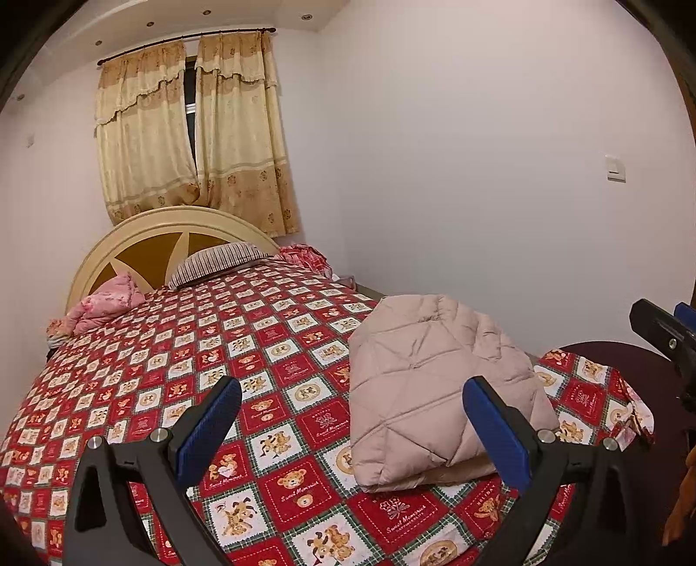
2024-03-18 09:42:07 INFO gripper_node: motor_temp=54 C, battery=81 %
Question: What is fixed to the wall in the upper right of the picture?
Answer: A white light switch

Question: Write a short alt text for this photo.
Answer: A gripper reaches toward a bed with a patterned cover in a plain, light-walled bedroom.

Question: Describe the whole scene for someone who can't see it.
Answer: A bedroom with pale walls holds a bed with a curved headboard and a red and white checked cover. A puffy, quilted pinkish-beige item lies on the bed, with a pillow and some bundled fabric near the head. Yellowish curtains hang over the window, and black gripper fingers with blue pads show at the bottom.

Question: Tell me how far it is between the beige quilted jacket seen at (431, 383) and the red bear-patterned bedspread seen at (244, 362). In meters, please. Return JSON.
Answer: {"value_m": 0.50}

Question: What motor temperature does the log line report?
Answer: 54 C

